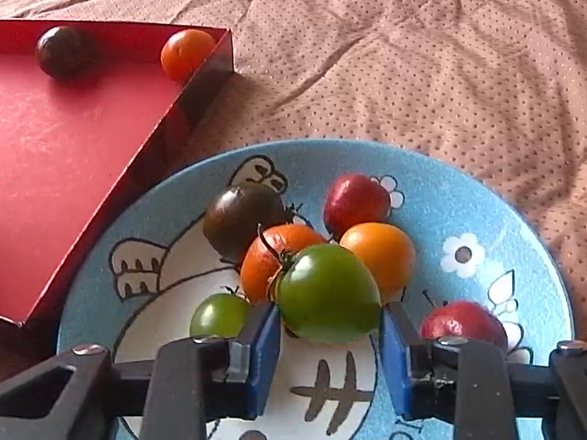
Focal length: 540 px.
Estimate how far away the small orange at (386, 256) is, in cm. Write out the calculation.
True span ≈ 3.2 cm
Endpoints: (360, 223), (408, 282)
Span in the image = √((408 - 360)² + (282 - 223)²) = 76 px
Distance = focal length · true span / span in the image = 540 · 3.2 / 76 = 22.7 cm
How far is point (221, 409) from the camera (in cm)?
9.3
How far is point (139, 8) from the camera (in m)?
0.43
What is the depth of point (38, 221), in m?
0.27
